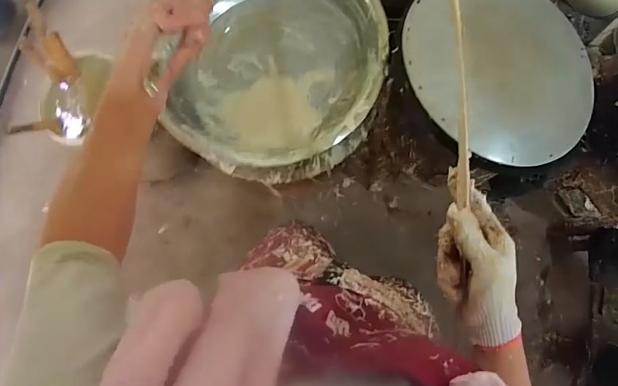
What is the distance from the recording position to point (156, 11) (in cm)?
35.7

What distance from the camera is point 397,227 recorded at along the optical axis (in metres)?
1.461

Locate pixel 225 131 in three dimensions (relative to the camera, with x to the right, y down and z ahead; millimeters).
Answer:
(-187, -139, 926)

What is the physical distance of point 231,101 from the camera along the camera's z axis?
3.069 feet

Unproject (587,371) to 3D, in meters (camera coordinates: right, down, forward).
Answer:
(0.902, 0.556, 1.042)

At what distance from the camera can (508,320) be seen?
0.376 meters

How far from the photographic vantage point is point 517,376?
37.7 centimetres

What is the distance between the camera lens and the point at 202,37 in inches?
14.89

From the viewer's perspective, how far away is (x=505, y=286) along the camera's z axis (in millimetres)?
377

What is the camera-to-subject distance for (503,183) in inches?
42.65

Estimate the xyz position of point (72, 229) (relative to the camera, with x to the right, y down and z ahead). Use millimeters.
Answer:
(-228, 35, 362)

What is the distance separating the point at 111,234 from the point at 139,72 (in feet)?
0.526

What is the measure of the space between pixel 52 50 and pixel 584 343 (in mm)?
1800

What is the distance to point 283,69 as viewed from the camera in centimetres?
95.5

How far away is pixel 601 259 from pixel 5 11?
2770mm
